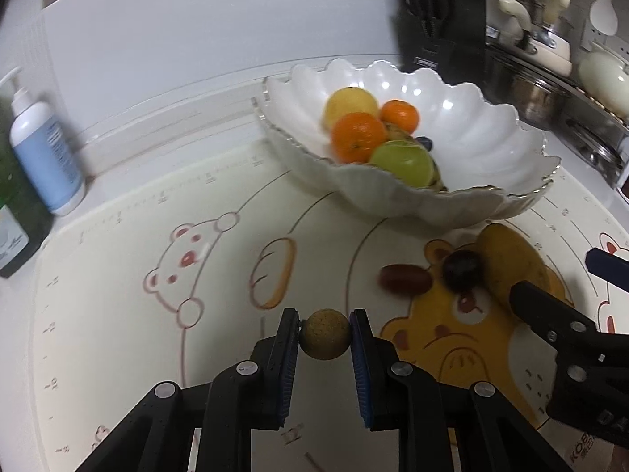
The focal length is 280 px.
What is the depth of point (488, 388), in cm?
6.3
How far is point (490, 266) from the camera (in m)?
0.151
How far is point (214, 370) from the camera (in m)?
0.133
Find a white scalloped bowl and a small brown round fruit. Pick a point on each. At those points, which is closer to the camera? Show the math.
White scalloped bowl: at (494, 164), depth ≈ 24.2 cm
Small brown round fruit: at (325, 334), depth ≈ 10.7 cm
Depths: 10.7 < 24.2
Closer to the camera: small brown round fruit
